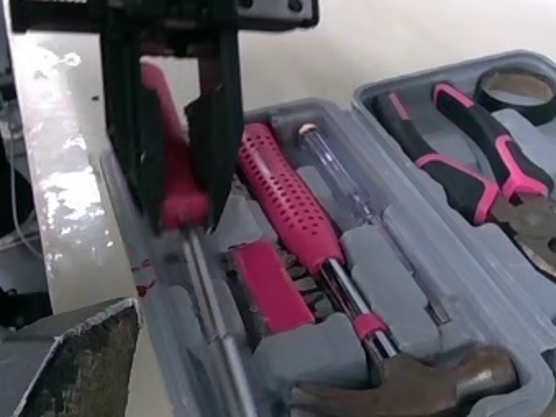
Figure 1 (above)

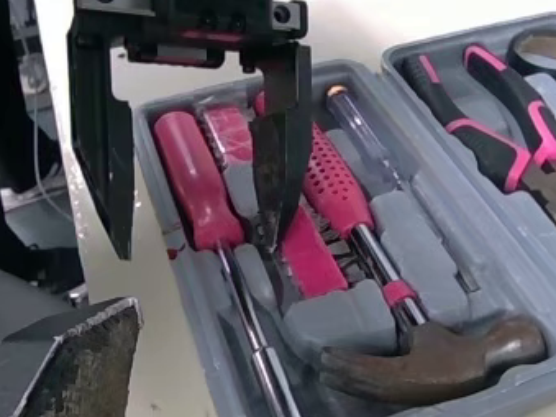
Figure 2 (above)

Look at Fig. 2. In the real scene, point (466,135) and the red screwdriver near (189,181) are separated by 124 millimetres, point to point.
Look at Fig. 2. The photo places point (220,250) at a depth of 251 millimetres.
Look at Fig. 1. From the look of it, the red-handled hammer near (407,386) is 207 millimetres from the camera.
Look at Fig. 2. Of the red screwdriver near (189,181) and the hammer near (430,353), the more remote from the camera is the red screwdriver.
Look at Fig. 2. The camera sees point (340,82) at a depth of 328 millimetres.
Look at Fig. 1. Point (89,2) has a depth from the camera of 236 millimetres.
